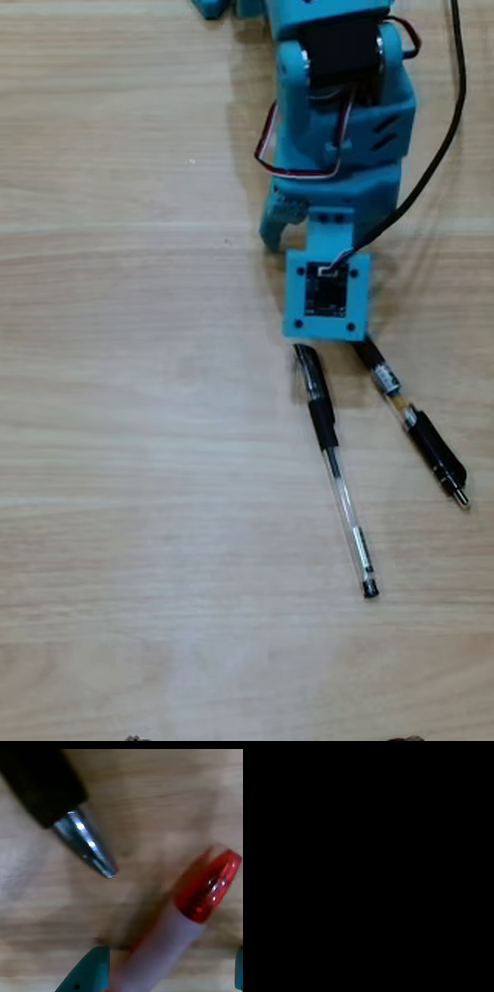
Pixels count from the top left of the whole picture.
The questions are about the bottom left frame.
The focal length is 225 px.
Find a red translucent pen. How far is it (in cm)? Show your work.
Position in the image: (203, 889)
Opposite edges: (146, 934), (179, 958)
Span in the image = sqrt((179 - 146)**2 + (958 - 934)**2) = 41 px
Physical span ~ 1.9 cm
Depth = focal length * physical span / span in the image = 225 * 1.9 / 41 = 10.4 cm
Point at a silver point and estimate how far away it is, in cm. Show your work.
Position in the image: (84, 840)
Opposite edges: (64, 816), (113, 876)
Span in the image = sqrt((113 - 64)**2 + (876 - 816)**2) = 77 px
Physical span ~ 3.4 cm
Depth = focal length * physical span / span in the image = 225 * 3.4 / 77 = 9.9 cm
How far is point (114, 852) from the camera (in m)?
0.109
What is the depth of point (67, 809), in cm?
9.0
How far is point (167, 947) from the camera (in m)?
0.107
